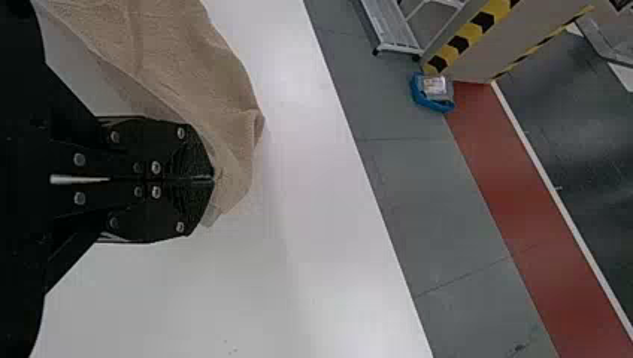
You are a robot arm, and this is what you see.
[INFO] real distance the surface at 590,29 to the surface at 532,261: 5.21 metres
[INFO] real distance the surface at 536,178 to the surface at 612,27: 4.84 metres
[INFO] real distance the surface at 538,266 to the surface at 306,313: 2.13 metres
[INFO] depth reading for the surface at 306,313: 0.41 metres
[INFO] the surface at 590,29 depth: 5.13 metres
